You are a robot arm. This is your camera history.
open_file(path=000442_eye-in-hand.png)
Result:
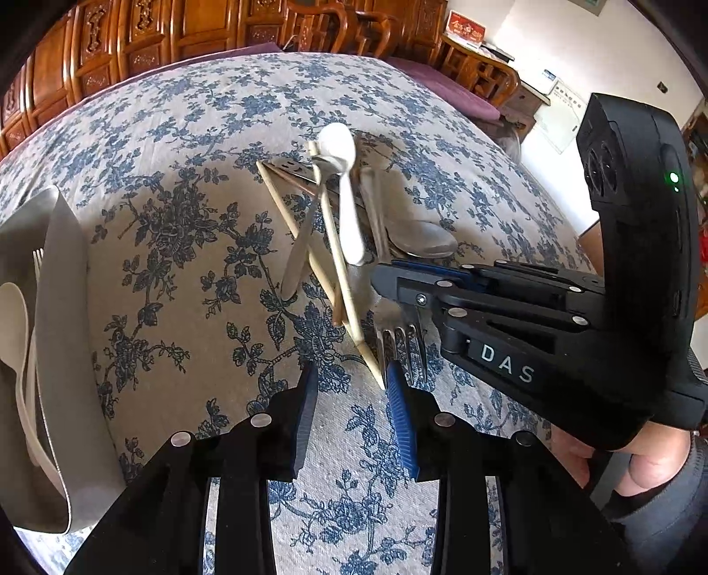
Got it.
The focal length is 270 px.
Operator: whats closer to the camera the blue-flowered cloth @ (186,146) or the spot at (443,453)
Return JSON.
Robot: {"result": "spot at (443,453)"}
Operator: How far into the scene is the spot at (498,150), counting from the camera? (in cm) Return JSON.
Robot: {"result_cm": 34.3}
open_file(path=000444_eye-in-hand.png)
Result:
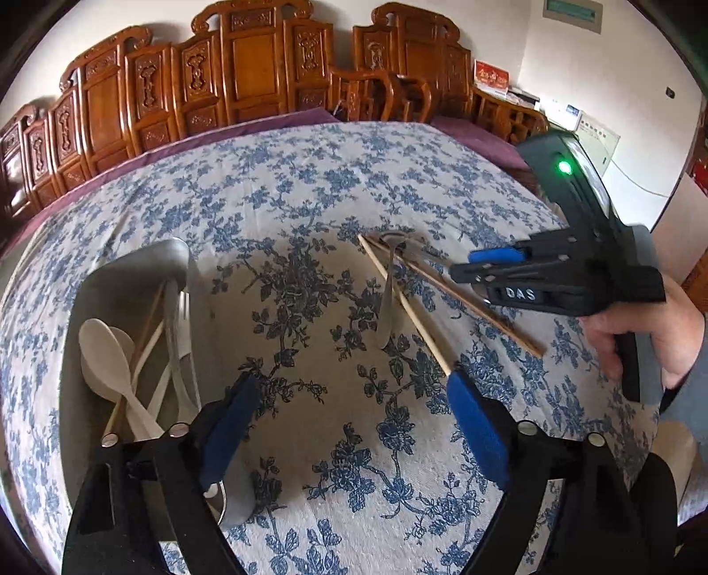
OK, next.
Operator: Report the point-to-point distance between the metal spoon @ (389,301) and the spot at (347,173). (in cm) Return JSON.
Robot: {"result_cm": 23.3}
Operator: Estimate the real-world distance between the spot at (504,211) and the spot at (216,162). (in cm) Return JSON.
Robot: {"result_cm": 47.0}
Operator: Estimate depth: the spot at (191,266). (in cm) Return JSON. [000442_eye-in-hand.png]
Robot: {"result_cm": 14.5}
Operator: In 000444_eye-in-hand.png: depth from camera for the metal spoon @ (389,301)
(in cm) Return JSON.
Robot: {"result_cm": 22.4}
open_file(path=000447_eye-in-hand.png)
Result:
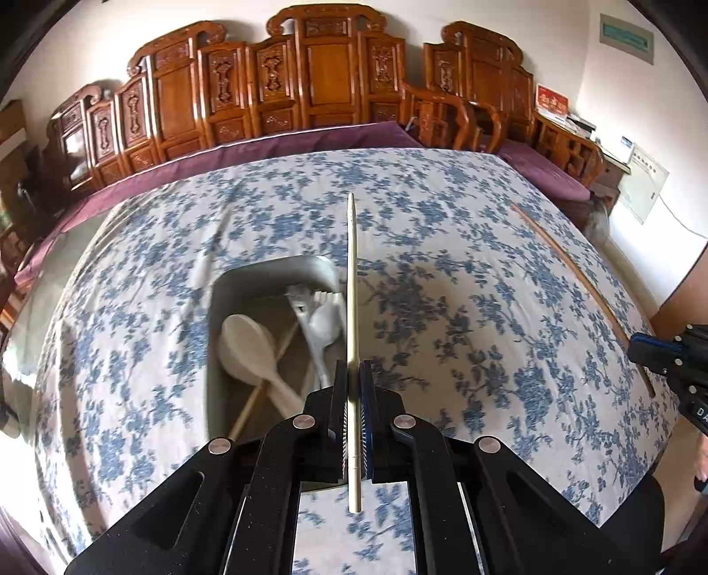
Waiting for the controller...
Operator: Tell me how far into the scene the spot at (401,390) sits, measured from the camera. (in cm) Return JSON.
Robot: {"result_cm": 23.8}
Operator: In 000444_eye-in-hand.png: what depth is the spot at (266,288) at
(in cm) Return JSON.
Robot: {"result_cm": 22.4}
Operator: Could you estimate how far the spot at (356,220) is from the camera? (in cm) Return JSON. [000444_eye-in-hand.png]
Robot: {"result_cm": 28.9}
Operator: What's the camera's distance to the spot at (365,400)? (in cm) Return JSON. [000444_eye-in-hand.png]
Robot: {"result_cm": 17.2}
